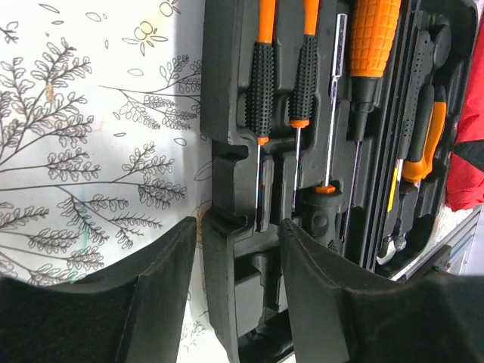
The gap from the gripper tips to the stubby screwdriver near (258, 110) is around 5.6cm.
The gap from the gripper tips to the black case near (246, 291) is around 4.2cm.
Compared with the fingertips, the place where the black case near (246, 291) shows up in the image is lower.
